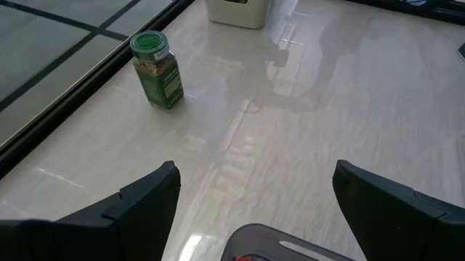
Planning a pinch grasp on the green-lidded jar at x=155, y=62: how wide is it?
Options: 13.0cm | 8.5cm | 5.5cm | 19.8cm
Answer: 5.5cm
What's the overall length of the green-lidded jar at x=155, y=62?
Options: 23.1cm | 11.1cm | 48.0cm
Answer: 11.1cm
What's the z-distance of the green-lidded jar at x=155, y=62 from the camera?
Options: 14.8cm | 29.6cm
Answer: 29.6cm
Quick check: how far is the grey bin at x=240, y=13 from the green-lidded jar at x=155, y=62?
Options: 51.6cm | 24.7cm
Answer: 24.7cm
